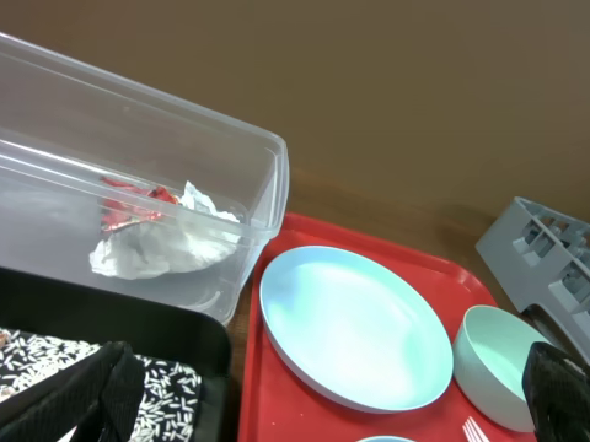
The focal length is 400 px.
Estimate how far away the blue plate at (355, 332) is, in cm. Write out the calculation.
Physical span ≈ 17.8 cm
Opposite edges: (263, 275), (445, 388)
Apparent span = √((445 - 263)² + (388 - 275)²) = 214 px
Distance = focal length × physical span / apparent span = 400 × 17.8 / 214 = 33.3 cm
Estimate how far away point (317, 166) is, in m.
0.626
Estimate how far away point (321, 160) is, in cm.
62.2
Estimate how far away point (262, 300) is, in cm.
32.0
